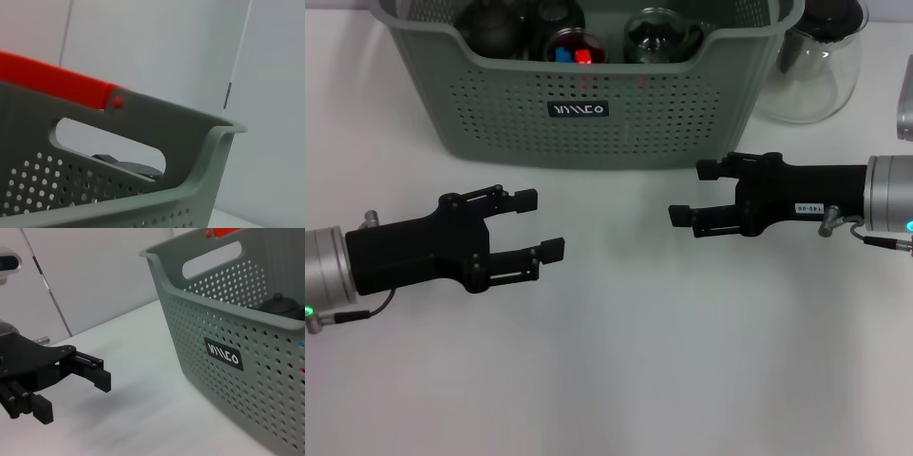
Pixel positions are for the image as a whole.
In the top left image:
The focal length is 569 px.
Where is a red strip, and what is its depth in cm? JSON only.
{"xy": [23, 69], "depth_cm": 47.5}
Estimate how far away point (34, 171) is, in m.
0.48
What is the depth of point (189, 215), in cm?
34.6
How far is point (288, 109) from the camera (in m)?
0.89
